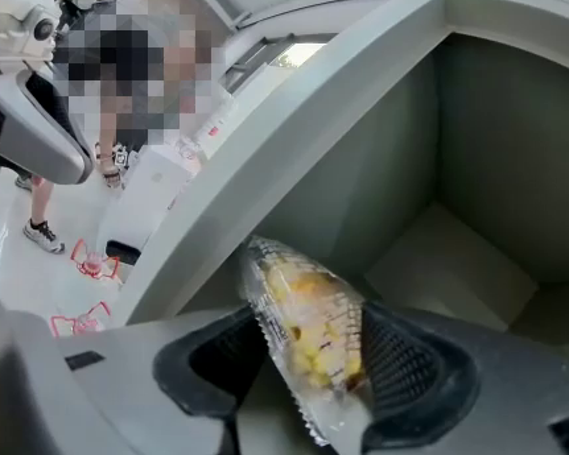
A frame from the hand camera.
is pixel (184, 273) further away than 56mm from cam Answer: yep
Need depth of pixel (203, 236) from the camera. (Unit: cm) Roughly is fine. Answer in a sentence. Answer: Measured from the camera, pixel (203, 236) is 9cm away.
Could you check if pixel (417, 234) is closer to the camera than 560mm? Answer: yep
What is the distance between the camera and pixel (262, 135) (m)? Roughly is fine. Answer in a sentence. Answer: Pixel (262, 135) is at a depth of 0.08m.
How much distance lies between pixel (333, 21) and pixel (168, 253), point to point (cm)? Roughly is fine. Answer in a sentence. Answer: Measured point to point, pixel (333, 21) and pixel (168, 253) are 234cm apart.
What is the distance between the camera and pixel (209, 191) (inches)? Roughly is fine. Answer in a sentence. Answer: From the lens, pixel (209, 191) is about 3in away.
